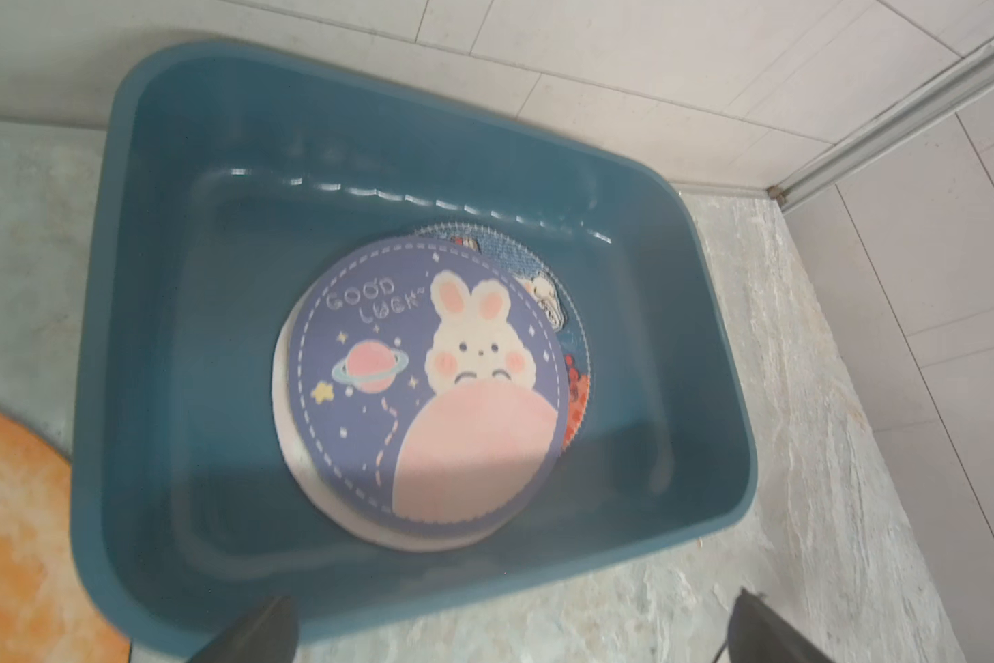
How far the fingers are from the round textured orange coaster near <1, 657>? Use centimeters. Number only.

21.0

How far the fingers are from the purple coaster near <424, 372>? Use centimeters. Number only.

18.5

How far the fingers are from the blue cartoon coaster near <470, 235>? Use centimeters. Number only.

25.8

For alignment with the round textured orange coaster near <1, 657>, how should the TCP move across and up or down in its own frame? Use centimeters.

left 18.9 and down 8.3

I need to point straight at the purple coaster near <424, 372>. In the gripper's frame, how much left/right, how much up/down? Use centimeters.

left 5.5 and down 5.0

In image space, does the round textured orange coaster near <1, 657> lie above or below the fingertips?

below

